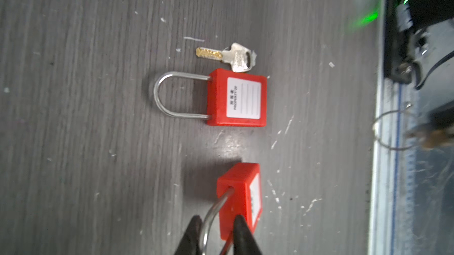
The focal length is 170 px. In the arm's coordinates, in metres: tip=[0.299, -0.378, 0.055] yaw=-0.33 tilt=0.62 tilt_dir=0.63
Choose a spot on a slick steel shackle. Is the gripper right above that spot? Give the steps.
Slick steel shackle: at (205, 247)
Going straight down, the gripper lands at: (194, 199)
Gap right in the picture ≈ -0.010 m (measured parallel to the ground, though from here the point appears right of the landing spot)
Gap up in the picture ≈ 0.000 m
Picture right, in the arm's axes = (cos(yaw), sin(yaw)) = (cos(-0.33), sin(-0.33)) = (0.946, -0.324)
Picture up, in the arm's axes = (-sin(yaw), cos(yaw)) = (0.324, 0.946)
Move = gap right × picture right + gap up × picture up = -0.010 × (0.946, -0.324) + 0.000 × (0.324, 0.946) = (-0.009, 0.003) m
New position = tip + move = (0.299, -0.378) + (-0.009, 0.003) = (0.290, -0.375) m
Distance to move = √((-0.009)² + 0.003²) = 0.009 m
Lined up (within 0.02 m)? 0.009 < 0.02, so yes
